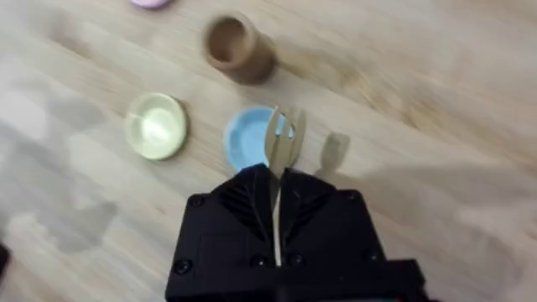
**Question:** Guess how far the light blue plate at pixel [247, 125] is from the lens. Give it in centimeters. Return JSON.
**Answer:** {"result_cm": 33.9}

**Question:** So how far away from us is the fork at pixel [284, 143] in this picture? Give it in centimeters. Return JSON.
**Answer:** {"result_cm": 19.7}

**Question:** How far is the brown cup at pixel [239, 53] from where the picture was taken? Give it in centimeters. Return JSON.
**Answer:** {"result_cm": 32.1}

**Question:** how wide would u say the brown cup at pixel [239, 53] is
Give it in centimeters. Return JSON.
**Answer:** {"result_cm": 5.3}

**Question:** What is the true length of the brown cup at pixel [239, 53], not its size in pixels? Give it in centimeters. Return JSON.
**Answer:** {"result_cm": 8.1}

